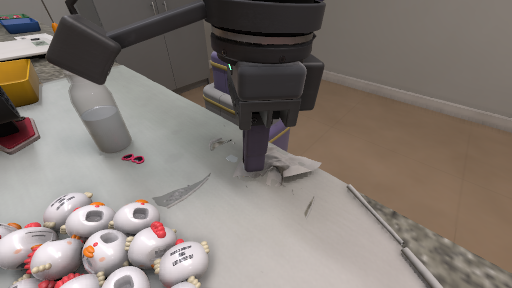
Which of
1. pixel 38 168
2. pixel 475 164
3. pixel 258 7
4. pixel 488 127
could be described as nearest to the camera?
pixel 258 7

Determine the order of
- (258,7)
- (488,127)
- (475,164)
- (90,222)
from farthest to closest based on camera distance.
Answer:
(488,127) > (475,164) > (90,222) > (258,7)

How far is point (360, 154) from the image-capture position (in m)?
1.36

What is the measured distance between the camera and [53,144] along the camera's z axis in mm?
228

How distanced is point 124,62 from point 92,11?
0.33 m

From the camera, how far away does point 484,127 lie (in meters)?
1.62

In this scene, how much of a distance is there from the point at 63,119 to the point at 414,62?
2.28 m

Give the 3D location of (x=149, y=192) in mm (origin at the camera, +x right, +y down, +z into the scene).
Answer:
(-90, 41, 178)

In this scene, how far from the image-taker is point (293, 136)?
4.966ft

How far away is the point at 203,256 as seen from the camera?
4.84 inches

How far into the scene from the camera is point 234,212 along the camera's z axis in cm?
16.3

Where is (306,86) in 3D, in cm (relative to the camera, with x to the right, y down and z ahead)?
(3.5, -3.9, 14.4)

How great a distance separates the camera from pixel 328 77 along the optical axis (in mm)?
2318

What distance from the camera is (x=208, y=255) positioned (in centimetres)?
13.8

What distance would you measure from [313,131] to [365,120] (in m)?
0.48

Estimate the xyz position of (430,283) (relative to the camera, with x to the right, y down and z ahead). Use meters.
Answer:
(0.102, 0.081, 0.123)

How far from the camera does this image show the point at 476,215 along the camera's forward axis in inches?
40.05

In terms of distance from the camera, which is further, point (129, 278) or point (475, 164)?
point (475, 164)

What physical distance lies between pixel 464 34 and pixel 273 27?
2.18 metres

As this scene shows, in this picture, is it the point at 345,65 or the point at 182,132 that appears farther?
the point at 345,65

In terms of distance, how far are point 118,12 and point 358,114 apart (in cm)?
191.8

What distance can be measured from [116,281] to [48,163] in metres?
0.17

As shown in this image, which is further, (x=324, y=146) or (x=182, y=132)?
(x=324, y=146)
